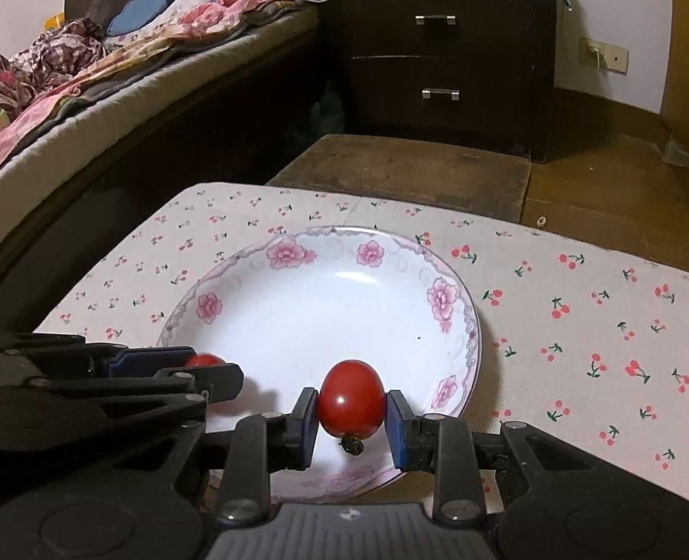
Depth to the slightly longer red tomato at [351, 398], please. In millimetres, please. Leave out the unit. 132
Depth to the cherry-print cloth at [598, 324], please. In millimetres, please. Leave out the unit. 206
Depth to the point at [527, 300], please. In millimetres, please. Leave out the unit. 232
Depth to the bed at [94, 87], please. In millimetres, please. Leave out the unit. 386
